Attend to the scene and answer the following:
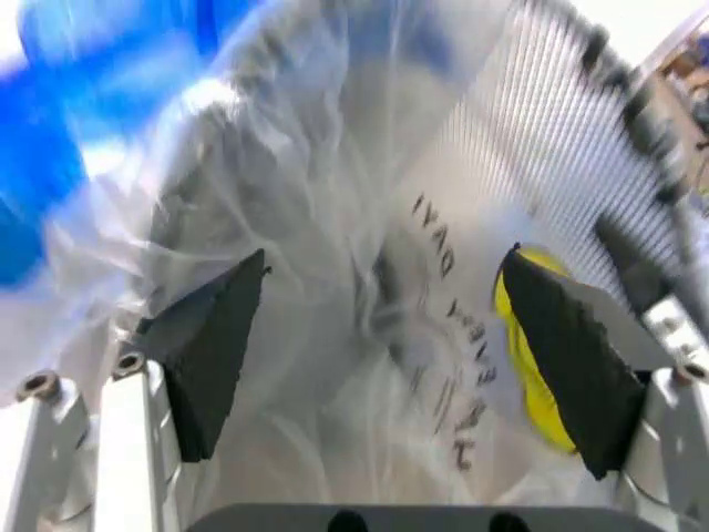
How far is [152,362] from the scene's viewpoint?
81 mm

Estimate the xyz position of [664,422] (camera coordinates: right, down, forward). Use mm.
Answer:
(64, 23, 73)

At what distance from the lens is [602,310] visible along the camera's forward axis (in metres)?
0.094

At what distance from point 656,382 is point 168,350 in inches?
4.19

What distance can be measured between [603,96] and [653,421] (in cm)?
12.6

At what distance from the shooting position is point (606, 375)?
0.086m

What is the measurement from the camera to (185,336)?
86mm

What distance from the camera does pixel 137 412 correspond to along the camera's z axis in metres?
0.071

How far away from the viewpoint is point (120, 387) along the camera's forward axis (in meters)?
0.075

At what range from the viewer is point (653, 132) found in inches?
6.01

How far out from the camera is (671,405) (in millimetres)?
71

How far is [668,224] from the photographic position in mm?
161

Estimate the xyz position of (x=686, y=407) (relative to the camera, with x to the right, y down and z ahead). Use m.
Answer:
(0.065, 0.020, 0.070)

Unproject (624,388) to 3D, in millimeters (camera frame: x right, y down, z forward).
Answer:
(62, 20, 82)

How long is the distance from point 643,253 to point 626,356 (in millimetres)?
119
